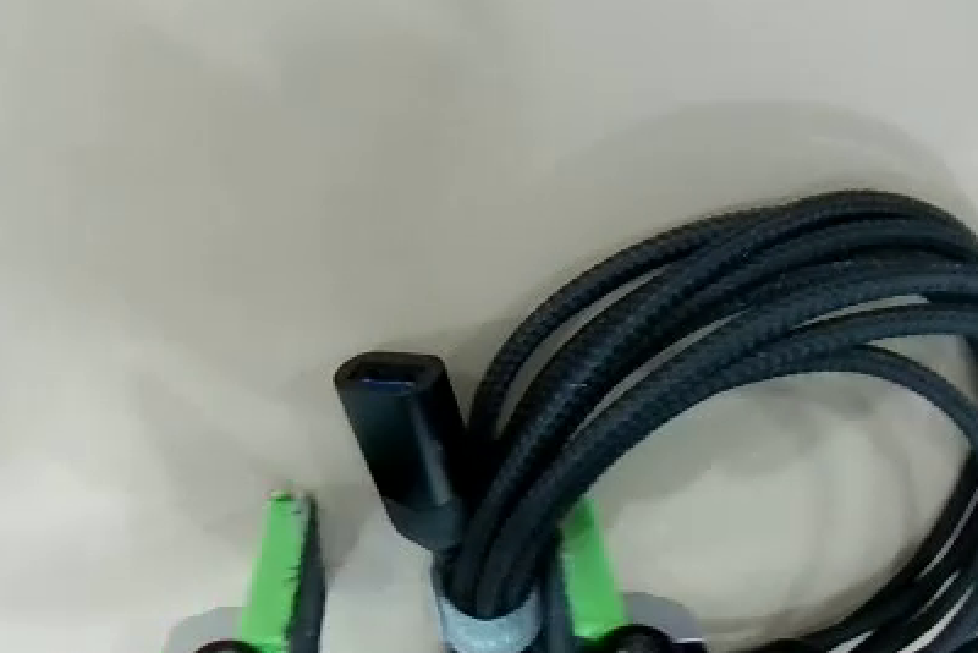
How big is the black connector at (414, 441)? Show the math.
Actual span ≈ 3.4 cm
Edge pixels: (380, 352), (454, 544)
Span in the image = sqrt((454 - 380)^2 + (544 - 352)^2) = 206 px
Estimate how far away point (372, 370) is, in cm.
13.3
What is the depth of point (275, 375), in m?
0.139
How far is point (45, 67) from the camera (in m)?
0.115
